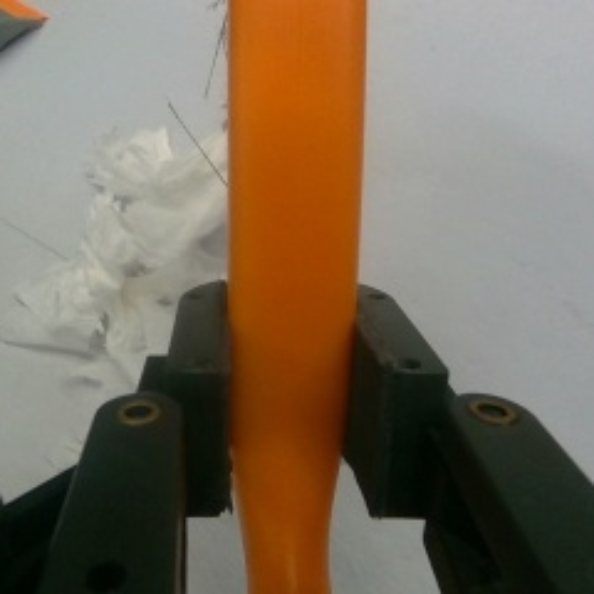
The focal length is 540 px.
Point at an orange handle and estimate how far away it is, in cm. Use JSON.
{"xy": [298, 38], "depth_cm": 8.1}
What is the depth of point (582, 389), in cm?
18.9
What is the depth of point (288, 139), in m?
0.08
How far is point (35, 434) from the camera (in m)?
0.21
